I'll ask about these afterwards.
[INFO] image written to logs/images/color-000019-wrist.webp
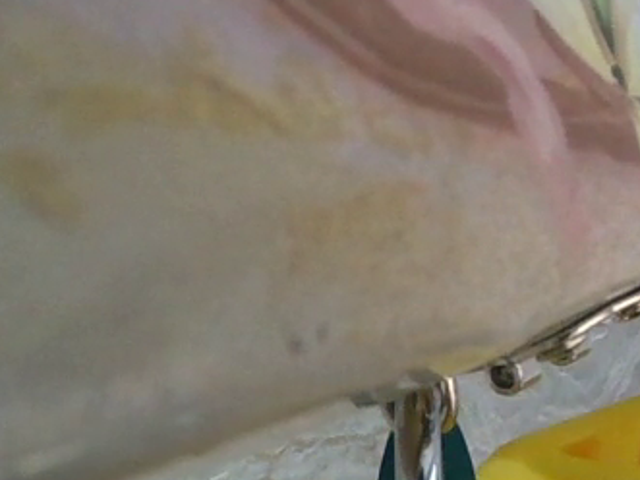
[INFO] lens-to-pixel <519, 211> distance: 7.5 centimeters
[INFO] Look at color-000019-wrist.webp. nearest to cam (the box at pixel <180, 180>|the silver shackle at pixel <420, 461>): the box
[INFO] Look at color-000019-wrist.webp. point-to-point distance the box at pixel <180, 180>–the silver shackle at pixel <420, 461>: 4.0 centimeters
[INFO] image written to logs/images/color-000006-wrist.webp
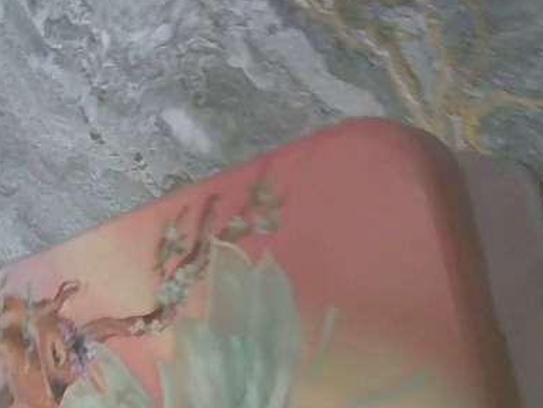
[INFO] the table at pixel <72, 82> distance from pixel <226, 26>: 10.5 centimeters
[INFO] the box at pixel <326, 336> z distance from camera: 9.9 centimeters
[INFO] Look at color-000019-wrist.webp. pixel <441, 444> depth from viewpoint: 7.9 centimeters
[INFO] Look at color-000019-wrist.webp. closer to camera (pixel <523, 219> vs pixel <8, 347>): pixel <8, 347>
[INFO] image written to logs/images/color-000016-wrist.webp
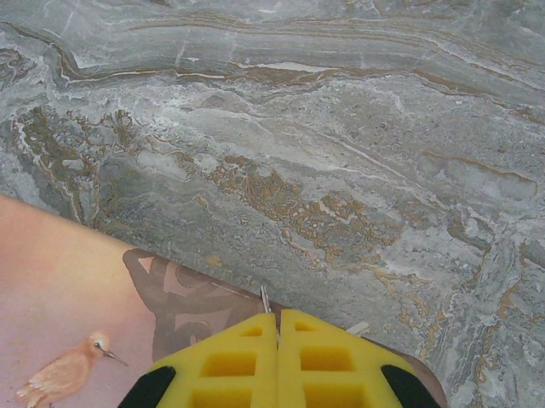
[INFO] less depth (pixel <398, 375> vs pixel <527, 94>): pixel <398, 375>
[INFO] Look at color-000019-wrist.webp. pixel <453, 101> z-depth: 7.0 centimeters
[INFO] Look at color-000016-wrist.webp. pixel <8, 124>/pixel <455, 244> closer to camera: pixel <455, 244>
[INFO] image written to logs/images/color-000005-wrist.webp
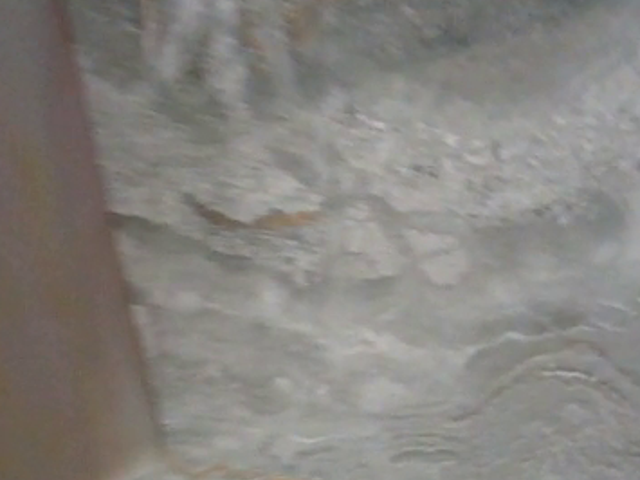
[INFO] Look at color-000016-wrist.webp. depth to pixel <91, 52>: 26.0 centimeters
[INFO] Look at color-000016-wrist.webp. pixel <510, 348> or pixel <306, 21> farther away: pixel <306, 21>
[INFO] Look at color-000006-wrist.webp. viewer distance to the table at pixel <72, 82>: 28.9 centimeters
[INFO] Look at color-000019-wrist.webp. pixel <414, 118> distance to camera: 6.6 centimeters
